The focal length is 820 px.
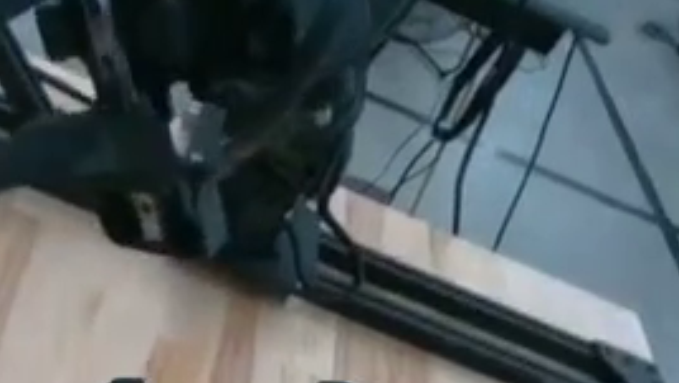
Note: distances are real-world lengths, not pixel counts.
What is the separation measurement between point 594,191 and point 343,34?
3324 millimetres

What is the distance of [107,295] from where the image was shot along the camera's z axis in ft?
1.81

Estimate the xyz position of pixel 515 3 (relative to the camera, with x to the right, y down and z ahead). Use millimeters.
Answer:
(205, -226, 1103)

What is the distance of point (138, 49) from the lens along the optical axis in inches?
11.41

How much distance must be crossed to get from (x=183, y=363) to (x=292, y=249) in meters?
0.14

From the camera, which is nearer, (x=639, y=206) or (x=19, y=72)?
(x=19, y=72)

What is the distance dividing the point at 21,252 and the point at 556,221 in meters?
2.76

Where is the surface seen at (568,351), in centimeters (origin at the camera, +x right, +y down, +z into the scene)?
(18.9, 13.7, 74.7)

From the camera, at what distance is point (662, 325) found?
2.88 m

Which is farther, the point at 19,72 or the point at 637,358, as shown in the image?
the point at 637,358

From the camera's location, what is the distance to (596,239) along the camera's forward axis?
3.16 metres

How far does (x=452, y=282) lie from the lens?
0.73 meters

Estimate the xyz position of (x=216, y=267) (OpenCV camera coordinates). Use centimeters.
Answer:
(-9.5, 5.8, 62.9)

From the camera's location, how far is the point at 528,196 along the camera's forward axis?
10.446ft

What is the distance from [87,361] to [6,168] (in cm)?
28.5

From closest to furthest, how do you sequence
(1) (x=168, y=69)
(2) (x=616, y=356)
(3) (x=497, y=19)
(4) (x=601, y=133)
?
(1) (x=168, y=69) < (2) (x=616, y=356) < (3) (x=497, y=19) < (4) (x=601, y=133)

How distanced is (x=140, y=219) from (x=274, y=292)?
1.025ft

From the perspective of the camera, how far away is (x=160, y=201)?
31.1 cm

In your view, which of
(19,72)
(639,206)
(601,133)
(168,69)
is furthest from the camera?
(601,133)

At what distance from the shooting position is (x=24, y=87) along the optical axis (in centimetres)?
56.9

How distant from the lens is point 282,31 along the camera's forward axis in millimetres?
274

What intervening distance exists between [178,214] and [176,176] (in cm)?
2.6

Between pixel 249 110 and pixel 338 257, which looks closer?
pixel 249 110
